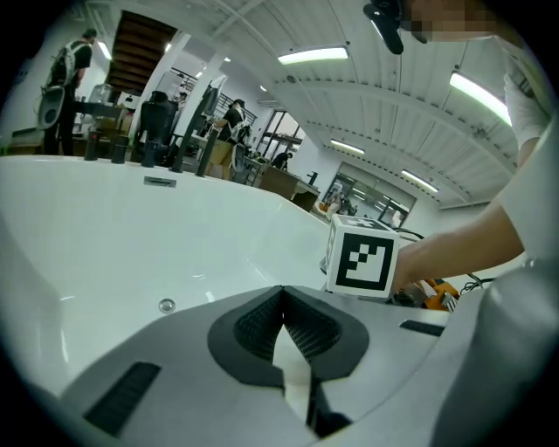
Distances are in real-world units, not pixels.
Measure how far point column 254, row 153 and point column 196, row 209 are from each other. No need to be exact.

About 3.0 m

Measure how far point column 256, row 163 and point column 381, row 216 are from each other. No need to be exact.

About 4.9 m

Measure how far point column 357, row 121 and point column 200, row 292 are from each other. No need to be exact.

About 4.0 m

Say the depth of point column 200, row 292. No need to be exact.

About 0.5 m

Along the camera's viewing axis, how much farther is point column 381, row 216 than point column 357, row 121? No need to be exact.

About 1.9 m

